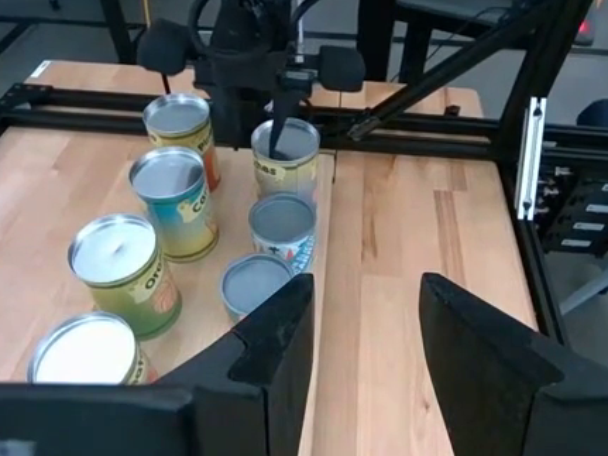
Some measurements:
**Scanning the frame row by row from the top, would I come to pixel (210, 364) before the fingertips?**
No

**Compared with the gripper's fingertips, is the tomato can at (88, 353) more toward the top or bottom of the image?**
Bottom

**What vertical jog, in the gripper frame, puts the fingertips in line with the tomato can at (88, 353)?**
Down: 13.6 cm

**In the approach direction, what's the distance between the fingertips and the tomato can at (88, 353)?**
Approximately 15.3 cm

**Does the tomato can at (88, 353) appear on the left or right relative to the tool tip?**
Left

